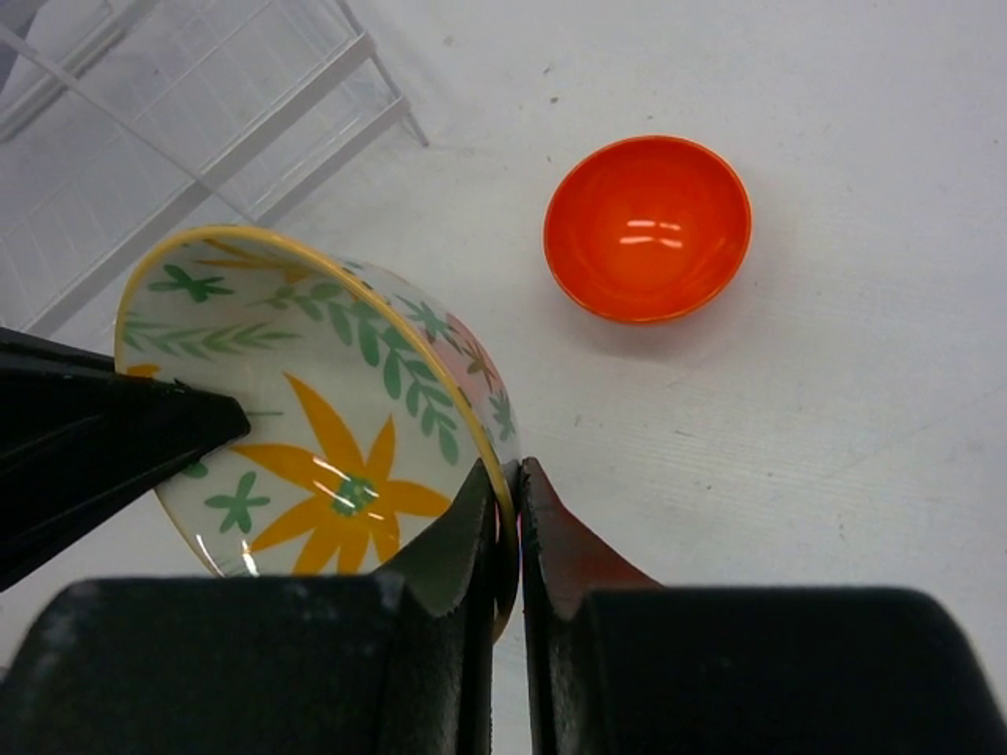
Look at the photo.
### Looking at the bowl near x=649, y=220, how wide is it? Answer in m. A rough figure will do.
0.11m.

